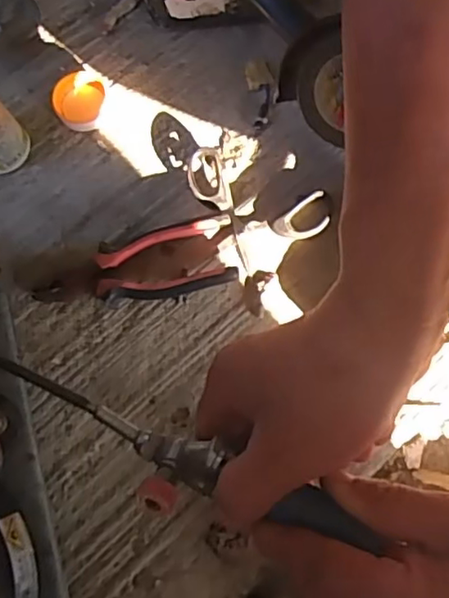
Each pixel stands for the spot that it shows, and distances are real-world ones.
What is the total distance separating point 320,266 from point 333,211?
0.046 meters

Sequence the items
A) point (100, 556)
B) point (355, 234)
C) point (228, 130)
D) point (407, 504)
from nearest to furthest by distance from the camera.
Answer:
point (355, 234), point (407, 504), point (100, 556), point (228, 130)

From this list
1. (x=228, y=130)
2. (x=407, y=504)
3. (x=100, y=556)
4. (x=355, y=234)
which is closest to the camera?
(x=355, y=234)

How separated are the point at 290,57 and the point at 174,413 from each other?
28.0cm

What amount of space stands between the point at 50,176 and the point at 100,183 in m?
0.043

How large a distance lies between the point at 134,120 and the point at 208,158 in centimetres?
7.6

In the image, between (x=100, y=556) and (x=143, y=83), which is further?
(x=143, y=83)

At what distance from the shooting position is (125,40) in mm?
520

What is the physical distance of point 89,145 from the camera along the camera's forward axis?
50.1cm

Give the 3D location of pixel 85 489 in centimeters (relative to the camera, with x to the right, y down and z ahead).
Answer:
(-10.2, 13.8, 45.5)

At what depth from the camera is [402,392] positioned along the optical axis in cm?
25.0

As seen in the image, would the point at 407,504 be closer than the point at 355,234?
No

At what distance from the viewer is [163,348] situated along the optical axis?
46.9 centimetres

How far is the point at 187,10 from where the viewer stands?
1.596 feet

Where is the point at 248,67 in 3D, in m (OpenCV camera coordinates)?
(0.021, -0.204, 0.497)

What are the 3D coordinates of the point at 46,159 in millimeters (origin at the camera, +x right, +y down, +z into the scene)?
(-153, -121, 500)

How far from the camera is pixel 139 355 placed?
468mm

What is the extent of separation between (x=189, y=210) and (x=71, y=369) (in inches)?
6.16

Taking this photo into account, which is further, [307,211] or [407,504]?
[307,211]

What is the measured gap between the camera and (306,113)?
407 mm

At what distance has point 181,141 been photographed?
500 mm

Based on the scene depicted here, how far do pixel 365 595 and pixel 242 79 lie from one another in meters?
0.409

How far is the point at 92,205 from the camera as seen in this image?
19.45 inches
